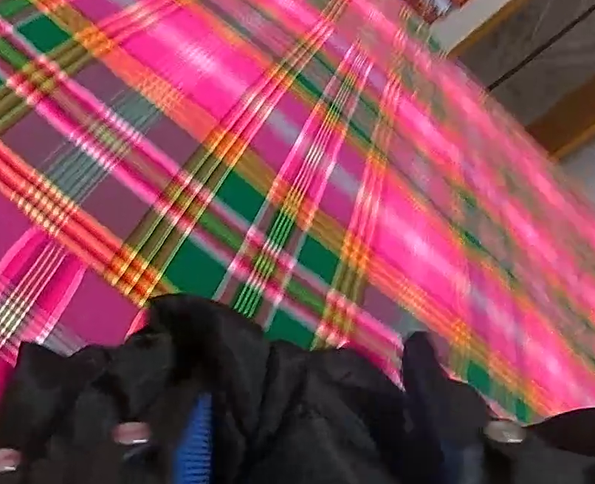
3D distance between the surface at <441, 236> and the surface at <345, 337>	222 millimetres
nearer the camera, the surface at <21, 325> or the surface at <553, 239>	The surface at <21, 325>
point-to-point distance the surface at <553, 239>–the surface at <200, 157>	720 millimetres
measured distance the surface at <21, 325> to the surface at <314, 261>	209 millimetres
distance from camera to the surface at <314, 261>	335 millimetres
